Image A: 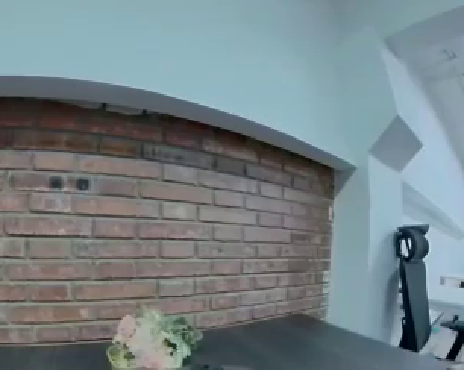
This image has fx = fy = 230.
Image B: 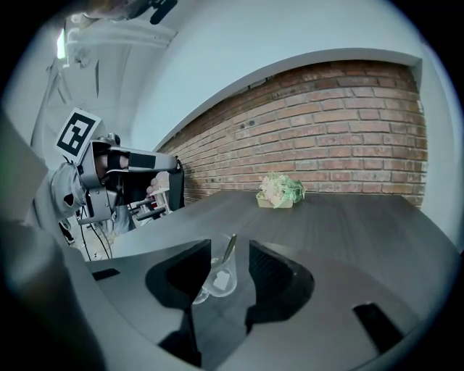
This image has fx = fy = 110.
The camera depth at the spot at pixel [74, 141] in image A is 22.3 inches.
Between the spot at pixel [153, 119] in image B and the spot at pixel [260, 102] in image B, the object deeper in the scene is the spot at pixel [153, 119] in image B.
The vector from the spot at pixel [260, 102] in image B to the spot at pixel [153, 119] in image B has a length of 59.1 inches.
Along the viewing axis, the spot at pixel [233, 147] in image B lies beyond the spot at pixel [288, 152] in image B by 8.2 inches.
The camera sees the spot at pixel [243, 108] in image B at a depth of 24.4 inches.
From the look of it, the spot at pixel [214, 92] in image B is 21.8 inches from the camera.
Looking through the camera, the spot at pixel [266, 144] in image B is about 23.9 inches away.
